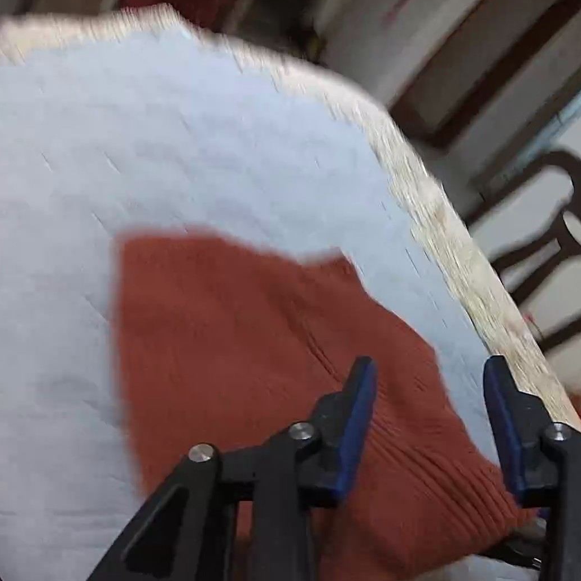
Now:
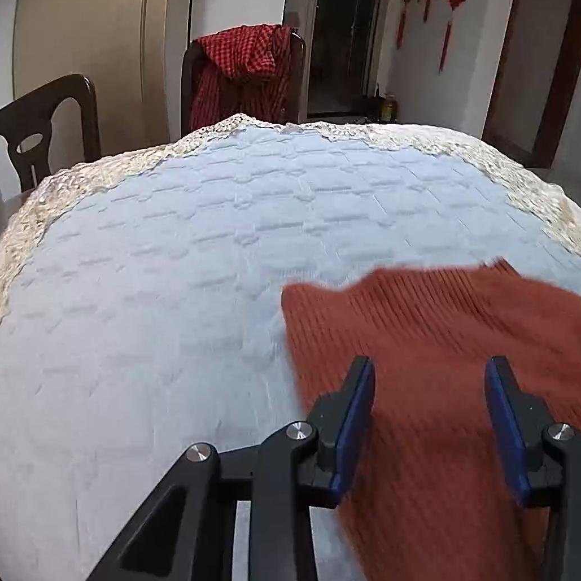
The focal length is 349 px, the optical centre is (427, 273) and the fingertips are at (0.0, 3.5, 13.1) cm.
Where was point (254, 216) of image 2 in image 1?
[137, 133]
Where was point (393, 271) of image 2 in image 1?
[229, 243]
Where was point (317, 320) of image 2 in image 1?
[147, 278]
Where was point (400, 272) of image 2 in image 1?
[235, 247]
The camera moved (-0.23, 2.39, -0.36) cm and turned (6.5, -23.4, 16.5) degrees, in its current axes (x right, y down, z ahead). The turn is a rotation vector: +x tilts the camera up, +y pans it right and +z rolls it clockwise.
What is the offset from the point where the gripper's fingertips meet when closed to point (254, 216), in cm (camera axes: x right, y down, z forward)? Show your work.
Same point in image 1: (137, 133)
Lens distortion: too large to triangulate
Depth: about 28.9 cm
Right of the camera: about -15.8 cm
Down from the camera: about -5.2 cm
From the fingertips = (right, down, depth) - fingertips = (-15.8, -5.2, 28.9) - (0.0, 3.5, 13.1) = (-15.8, -8.7, 15.8) cm
If I closed now, would that point be between the fingertips? no
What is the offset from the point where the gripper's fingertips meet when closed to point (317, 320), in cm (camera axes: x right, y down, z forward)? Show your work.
Same point in image 1: (147, 278)
Lens distortion: too large to triangulate
Depth: about 17.3 cm
Right of the camera: about -5.7 cm
Down from the camera: about 2.4 cm
From the fingertips = (right, down, depth) - fingertips = (-5.7, 2.4, 17.3) - (0.0, 3.5, 13.1) = (-5.7, -1.1, 4.2) cm
If I closed now, would that point be between the fingertips? no
